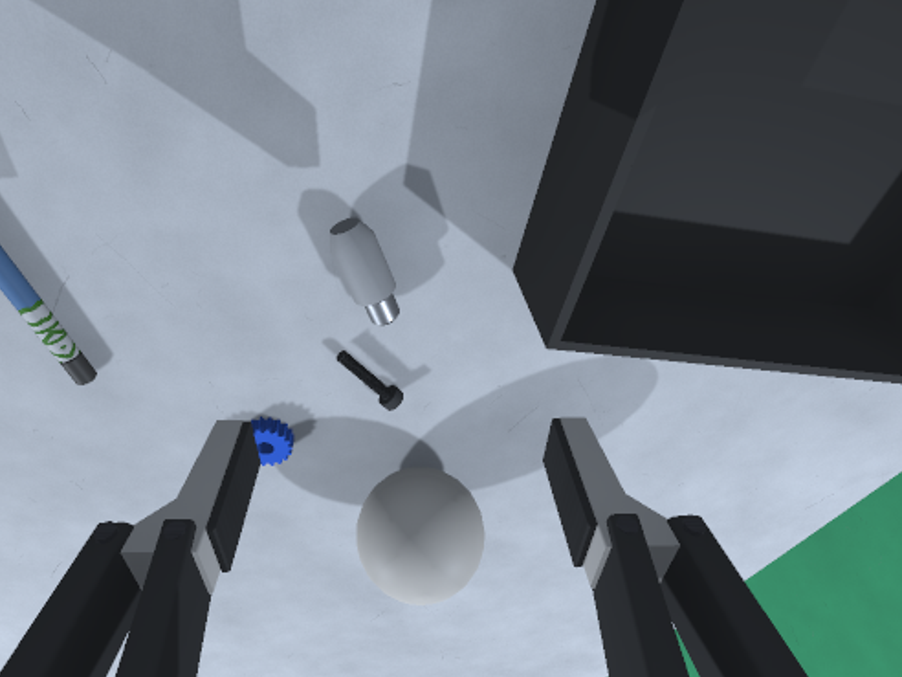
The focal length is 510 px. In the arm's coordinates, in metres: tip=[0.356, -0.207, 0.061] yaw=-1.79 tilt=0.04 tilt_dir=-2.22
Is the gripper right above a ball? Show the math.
Ball: pixel (420, 536)
Going straight down, the gripper lands at: (395, 302)
Error right in the picture ~ 0.010 m
Error up in the picture ~ -0.101 m
Picture right, in the arm's axes = (cos(yaw), sin(yaw)) = (cos(-1.79), sin(-1.79)) = (-0.217, -0.976)
Picture up, in the arm's axes = (-sin(yaw), cos(yaw)) = (0.976, -0.217)
Move = error right * picture right + error up * picture up = 0.010 * (-0.217, -0.976) + (-0.101) * (0.976, -0.217) = (-0.101, 0.012) m
Goal = tip + move = (0.356, -0.207) + (-0.101, 0.012) = (0.255, -0.195) m
Length of the move = sqrt((-0.101)**2 + 0.012**2) = 0.102 m
Lined up (within 0.02 m)? 0.102 >= 0.02, so no
